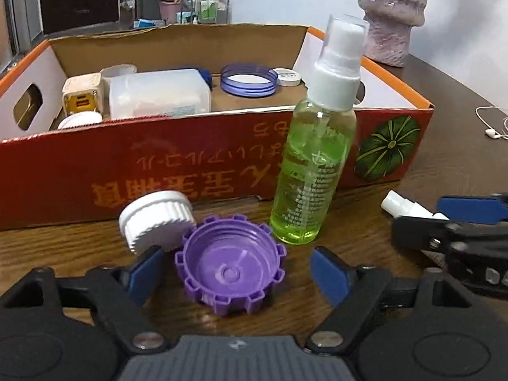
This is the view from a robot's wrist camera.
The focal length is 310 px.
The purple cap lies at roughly 0.148 meters from the camera.
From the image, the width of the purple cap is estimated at 0.050 meters.
